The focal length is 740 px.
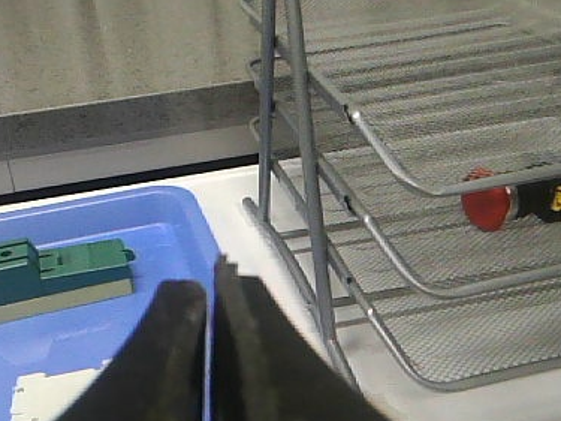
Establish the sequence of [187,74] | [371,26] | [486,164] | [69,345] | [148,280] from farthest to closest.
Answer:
[187,74], [371,26], [148,280], [69,345], [486,164]

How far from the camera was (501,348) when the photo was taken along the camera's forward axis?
0.507 metres

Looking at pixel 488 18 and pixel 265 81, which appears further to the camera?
pixel 488 18

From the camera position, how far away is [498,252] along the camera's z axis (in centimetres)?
58.8

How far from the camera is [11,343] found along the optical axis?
0.522 m

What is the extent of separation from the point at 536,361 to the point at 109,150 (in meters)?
0.433

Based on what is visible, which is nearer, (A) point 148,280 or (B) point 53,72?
(A) point 148,280

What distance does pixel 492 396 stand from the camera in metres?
0.485

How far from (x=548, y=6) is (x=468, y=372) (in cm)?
35.4

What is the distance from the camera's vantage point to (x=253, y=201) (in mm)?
689

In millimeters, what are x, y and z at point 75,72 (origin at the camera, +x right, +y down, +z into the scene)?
(-216, -145, 755)

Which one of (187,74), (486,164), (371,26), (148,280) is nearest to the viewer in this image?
(486,164)

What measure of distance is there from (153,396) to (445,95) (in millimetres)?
492

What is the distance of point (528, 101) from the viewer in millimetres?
525

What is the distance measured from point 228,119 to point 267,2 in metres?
0.238

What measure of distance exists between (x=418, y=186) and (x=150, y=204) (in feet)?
1.076

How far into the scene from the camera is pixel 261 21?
22.67 inches

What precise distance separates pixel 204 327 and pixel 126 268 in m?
0.470

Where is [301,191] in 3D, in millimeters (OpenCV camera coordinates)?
(16, -15, 587)

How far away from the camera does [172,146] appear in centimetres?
72.7

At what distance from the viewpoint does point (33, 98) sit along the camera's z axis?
0.693 meters

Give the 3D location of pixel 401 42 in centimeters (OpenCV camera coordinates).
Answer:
(10.1, -14.1, 62.6)
